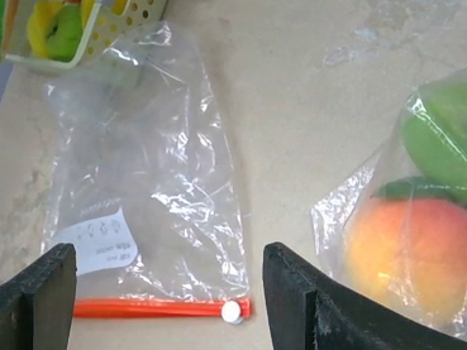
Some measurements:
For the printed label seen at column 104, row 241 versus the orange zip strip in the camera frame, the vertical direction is up.
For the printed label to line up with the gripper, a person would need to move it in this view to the right.
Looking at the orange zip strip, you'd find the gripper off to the right in this shot.
